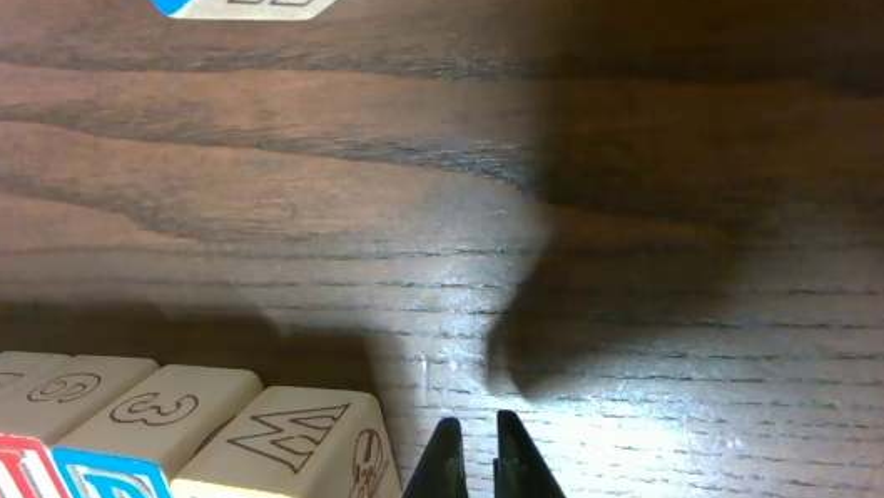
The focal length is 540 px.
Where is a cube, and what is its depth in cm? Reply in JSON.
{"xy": [288, 490], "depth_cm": 9.2}
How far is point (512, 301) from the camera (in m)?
0.098
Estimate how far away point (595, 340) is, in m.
0.096
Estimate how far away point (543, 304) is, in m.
0.096
